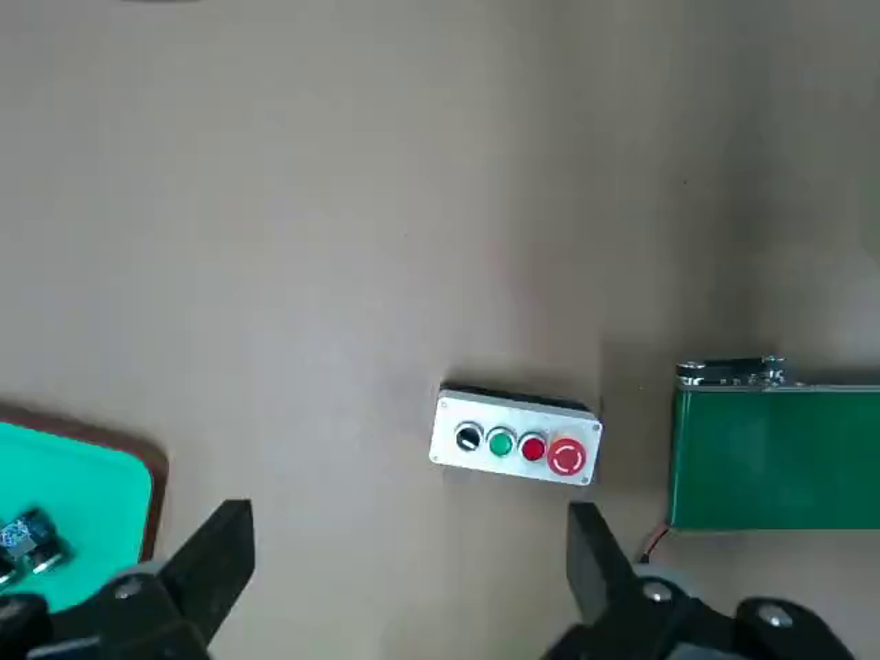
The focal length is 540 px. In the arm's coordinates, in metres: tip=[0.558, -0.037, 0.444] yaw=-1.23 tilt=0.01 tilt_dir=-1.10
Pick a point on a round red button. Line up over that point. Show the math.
Round red button: pixel (567, 457)
Spot straight below the gripper: (438, 333)
Gap right in the picture ≈ 0.128 m
Gap up in the picture ≈ -0.114 m
Picture right, in the arm's axes = (cos(yaw), sin(yaw)) = (cos(-1.23), sin(-1.23)) = (0.334, -0.942)
Picture up, in the arm's axes = (-sin(yaw), cos(yaw)) = (0.942, 0.334)
Move = gap right * picture right + gap up * picture up = 0.128 * (0.334, -0.942) + (-0.114) * (0.942, 0.334) = (-0.065, -0.159) m
Goal = tip + move = (0.558, -0.037) + (-0.065, -0.159) = (0.493, -0.196) m
Length of the move = sqrt((-0.065)^2 + (-0.159)^2) = 0.172 m
Lined up to begin with (within 0.02 m)? 0.172 >= 0.02, so no
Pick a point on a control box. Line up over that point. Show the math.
Control box: pixel (542, 439)
Spot straight below the gripper: (438, 333)
Gap right in the picture ≈ 0.106 m
Gap up in the picture ≈ -0.100 m
Picture right, in the arm's axes = (cos(yaw), sin(yaw)) = (cos(-1.23), sin(-1.23)) = (0.334, -0.942)
Picture up, in the arm's axes = (-sin(yaw), cos(yaw)) = (0.942, 0.334)
Move = gap right * picture right + gap up * picture up = 0.106 * (0.334, -0.942) + (-0.100) * (0.942, 0.334) = (-0.059, -0.133) m
Goal = tip + move = (0.558, -0.037) + (-0.059, -0.133) = (0.499, -0.170) m
Length of the move = sqrt((-0.059)^2 + (-0.133)^2) = 0.145 m
Lined up to begin with (within 0.02 m)? 0.145 >= 0.02, so no
